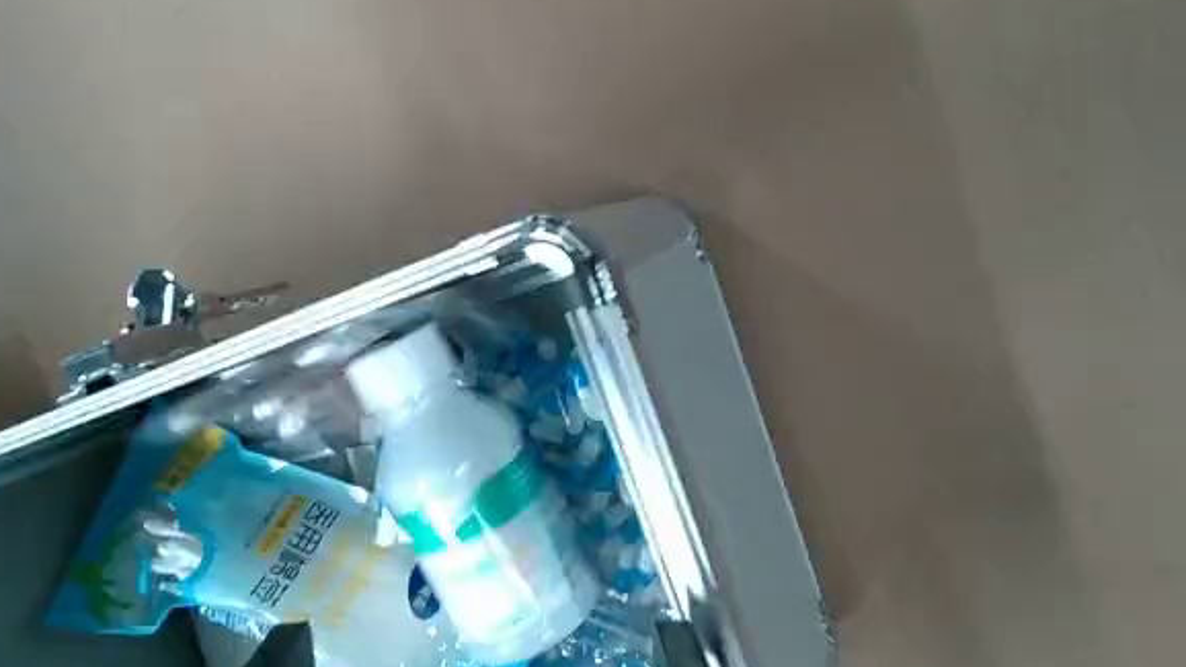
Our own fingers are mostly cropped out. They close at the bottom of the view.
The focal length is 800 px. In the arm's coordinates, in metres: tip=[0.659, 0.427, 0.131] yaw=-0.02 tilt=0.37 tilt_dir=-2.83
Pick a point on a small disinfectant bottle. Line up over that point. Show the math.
Small disinfectant bottle: at (468, 518)
Going straight down, the gripper lands at: (601, 491)
Error right in the picture ≈ -0.029 m
Error up in the picture ≈ -0.001 m
Picture right, in the arm's axes = (cos(yaw), sin(yaw)) = (cos(-0.02), sin(-0.02)) = (1.000, -0.020)
Picture up, in the arm's axes = (-sin(yaw), cos(yaw)) = (0.020, 1.000)
Move = error right × picture right + error up × picture up = -0.029 × (1.000, -0.020) + (-0.001) × (0.020, 1.000) = (-0.029, 0.000) m
New position = tip + move = (0.659, 0.427) + (-0.029, 0.000) = (0.630, 0.427) m
Distance to move = √((-0.029)² + 0.000²) = 0.029 m
Lined up to begin with (within 0.02 m)? 0.029 ≥ 0.02, so no
